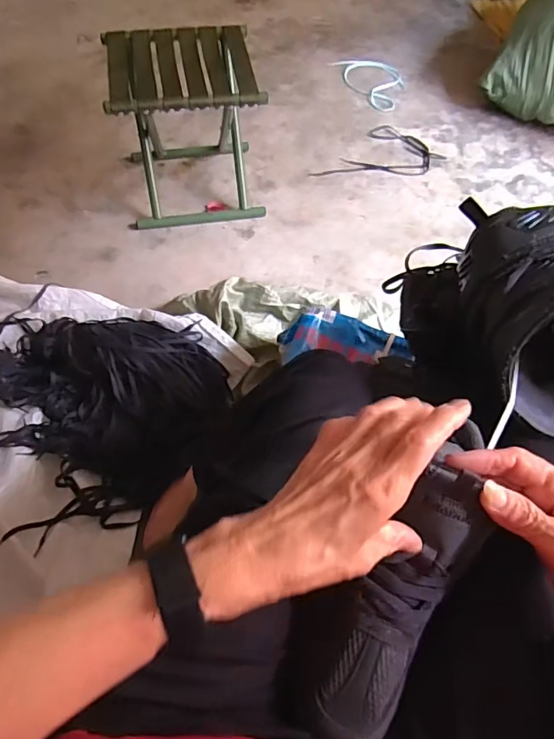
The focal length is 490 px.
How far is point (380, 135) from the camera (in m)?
1.281
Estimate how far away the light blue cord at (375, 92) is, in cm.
147.8
